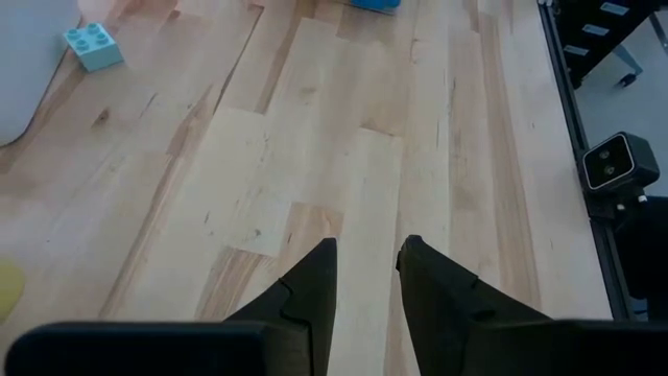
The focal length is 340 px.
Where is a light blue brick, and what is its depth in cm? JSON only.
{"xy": [91, 42], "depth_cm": 29.4}
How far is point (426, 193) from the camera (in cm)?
29.9
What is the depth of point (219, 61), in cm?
33.4
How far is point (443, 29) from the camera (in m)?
0.423
